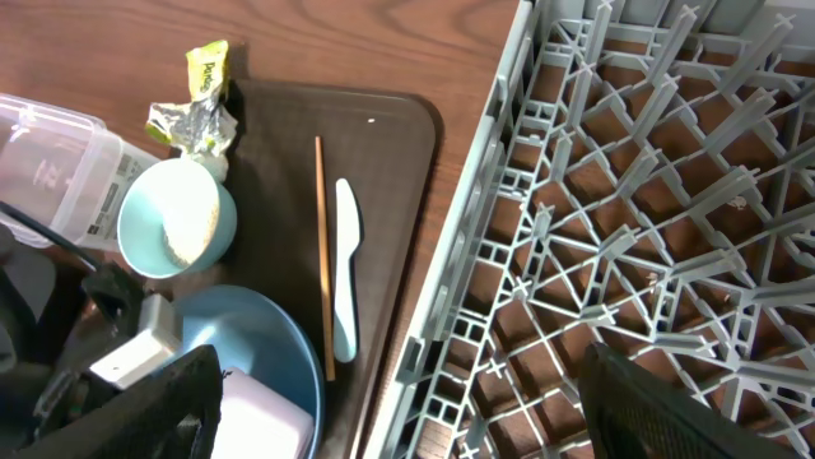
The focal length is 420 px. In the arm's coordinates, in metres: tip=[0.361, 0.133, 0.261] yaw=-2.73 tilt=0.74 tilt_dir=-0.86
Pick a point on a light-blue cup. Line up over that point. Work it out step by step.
Light-blue cup: pixel (178, 218)
Where the gripper would land: (488, 353)
Gap right in the image: about -0.325 m
Gap up in the image: about 0.135 m
Image right, in the arm's axes = (cos(yaw), sin(yaw)) = (cos(-2.73), sin(-2.73)) = (-0.916, -0.400)
Image up, in the arm's axes = (-sin(yaw), cos(yaw)) = (0.400, -0.916)
Move = gap right * image right + gap up * image up = -0.325 * (-0.916, -0.400) + 0.135 * (0.400, -0.916) = (0.352, 0.006) m
Goal = tip + move = (0.361, 0.133) + (0.352, 0.006) = (0.713, 0.139) m
Length of the move = sqrt(0.352^2 + 0.006^2) = 0.352 m
Already lined up (within 0.02 m)? 0.352 >= 0.02, so no
